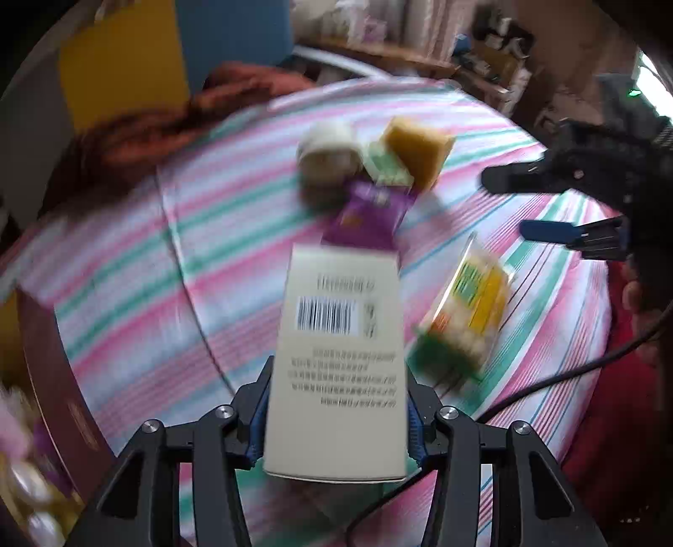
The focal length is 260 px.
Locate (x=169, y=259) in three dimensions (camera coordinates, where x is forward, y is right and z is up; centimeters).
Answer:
(16.1, -12.2, 2.6)

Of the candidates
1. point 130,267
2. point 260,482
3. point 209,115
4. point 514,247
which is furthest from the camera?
point 209,115

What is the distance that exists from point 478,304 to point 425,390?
8.1 cm

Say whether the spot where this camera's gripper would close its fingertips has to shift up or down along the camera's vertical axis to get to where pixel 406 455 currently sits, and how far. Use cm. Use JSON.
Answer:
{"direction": "down", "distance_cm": 1.9}

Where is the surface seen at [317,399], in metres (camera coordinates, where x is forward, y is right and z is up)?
(0.081, -0.006, -0.035)

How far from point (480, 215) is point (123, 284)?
32.1 centimetres

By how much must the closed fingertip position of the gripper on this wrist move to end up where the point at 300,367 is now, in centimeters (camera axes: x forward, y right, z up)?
(-4.3, -1.2, 1.0)

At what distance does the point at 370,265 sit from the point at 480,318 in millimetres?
84

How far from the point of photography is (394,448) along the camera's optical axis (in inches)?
2.89

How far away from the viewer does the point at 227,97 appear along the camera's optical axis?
22.9 cm

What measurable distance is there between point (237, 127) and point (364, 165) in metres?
0.189

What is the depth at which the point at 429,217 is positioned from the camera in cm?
20.8

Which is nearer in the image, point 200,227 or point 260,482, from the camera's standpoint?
point 260,482

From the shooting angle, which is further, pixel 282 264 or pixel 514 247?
pixel 514 247

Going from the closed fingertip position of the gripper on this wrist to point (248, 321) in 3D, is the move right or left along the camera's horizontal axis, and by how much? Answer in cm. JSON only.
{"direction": "left", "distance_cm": 5.1}

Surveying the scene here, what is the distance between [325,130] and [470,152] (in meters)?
0.225

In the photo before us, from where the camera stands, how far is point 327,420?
0.078 metres

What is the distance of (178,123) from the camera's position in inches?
8.50

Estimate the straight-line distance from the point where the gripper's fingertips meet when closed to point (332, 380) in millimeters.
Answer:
46

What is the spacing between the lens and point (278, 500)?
0.328 feet

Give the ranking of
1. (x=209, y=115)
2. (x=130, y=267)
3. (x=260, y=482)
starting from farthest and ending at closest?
(x=209, y=115)
(x=130, y=267)
(x=260, y=482)

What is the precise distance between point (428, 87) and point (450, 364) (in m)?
0.586

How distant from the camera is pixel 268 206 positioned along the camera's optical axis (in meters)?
0.194

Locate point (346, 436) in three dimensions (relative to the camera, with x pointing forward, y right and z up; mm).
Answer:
(75, 4, -46)

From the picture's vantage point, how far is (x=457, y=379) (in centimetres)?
14.0

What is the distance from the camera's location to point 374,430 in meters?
0.077

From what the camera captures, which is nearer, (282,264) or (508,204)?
(282,264)
